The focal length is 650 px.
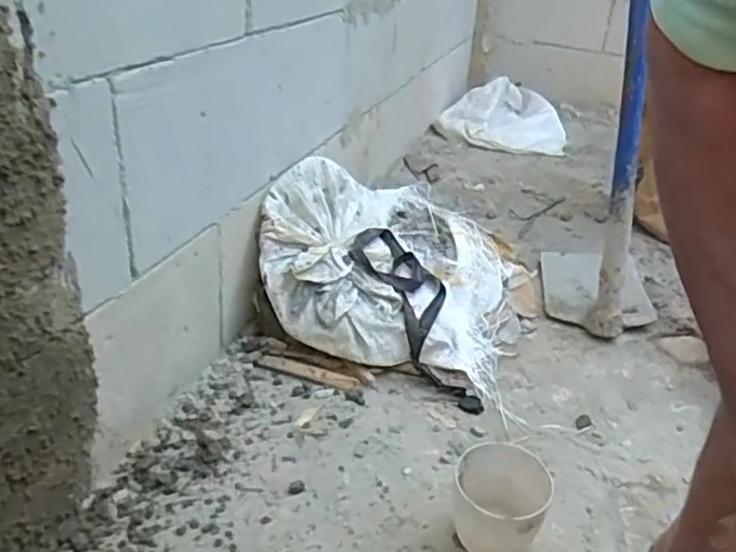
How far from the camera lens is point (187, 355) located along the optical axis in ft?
2.744

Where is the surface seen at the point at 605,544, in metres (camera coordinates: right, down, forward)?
(0.252, 0.284, 0.669)

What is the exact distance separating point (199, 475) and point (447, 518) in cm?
27.2

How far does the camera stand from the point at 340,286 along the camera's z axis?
0.904 meters

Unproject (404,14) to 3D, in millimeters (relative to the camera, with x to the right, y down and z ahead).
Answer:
(88, -597, 1484)

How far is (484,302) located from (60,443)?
23.04 inches

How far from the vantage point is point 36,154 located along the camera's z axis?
20.96 inches

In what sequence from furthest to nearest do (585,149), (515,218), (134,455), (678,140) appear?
(585,149) → (515,218) → (134,455) → (678,140)

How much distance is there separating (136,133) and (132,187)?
0.170ft

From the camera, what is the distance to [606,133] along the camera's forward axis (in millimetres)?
2157

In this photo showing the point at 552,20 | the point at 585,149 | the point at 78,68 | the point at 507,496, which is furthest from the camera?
the point at 552,20

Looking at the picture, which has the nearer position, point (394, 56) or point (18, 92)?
point (18, 92)

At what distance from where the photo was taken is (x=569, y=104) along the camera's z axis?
2.451m

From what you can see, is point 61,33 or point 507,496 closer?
point 61,33

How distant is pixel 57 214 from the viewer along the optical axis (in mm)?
573

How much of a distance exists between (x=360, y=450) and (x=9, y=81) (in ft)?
1.675

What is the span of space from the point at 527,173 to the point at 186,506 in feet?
4.263

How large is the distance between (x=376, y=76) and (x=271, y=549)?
993mm

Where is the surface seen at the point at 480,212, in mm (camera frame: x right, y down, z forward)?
(260, -144, 1469)

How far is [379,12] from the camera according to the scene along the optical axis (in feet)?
4.263

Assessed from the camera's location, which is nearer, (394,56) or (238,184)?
(238,184)

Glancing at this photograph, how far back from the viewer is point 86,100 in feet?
1.889

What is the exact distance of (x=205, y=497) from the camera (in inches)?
28.39
